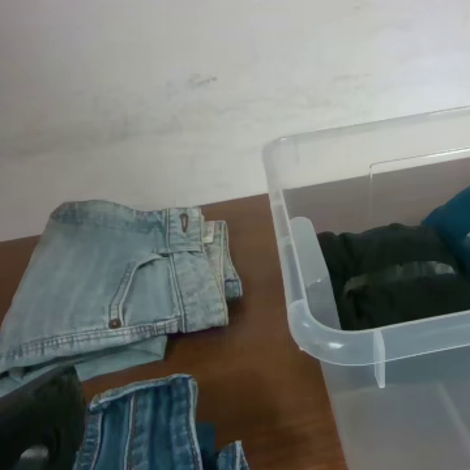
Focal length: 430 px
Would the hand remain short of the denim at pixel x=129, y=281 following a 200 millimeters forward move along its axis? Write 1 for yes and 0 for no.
1

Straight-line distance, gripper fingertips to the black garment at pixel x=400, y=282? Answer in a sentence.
From the fingertips, the distance to the black garment at pixel x=400, y=282 comes to 233 millimeters.

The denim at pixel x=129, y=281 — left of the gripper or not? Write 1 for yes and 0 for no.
1

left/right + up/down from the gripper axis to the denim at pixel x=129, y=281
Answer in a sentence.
In the tool frame, pointing the fingers straight at the denim at pixel x=129, y=281 calls for a shift of 151 millimeters left and 138 millimeters down.

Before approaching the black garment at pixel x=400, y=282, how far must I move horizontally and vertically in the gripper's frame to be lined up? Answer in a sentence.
To center the black garment at pixel x=400, y=282 on the tool axis, the gripper moves 80 millimeters right and 97 millimeters down.

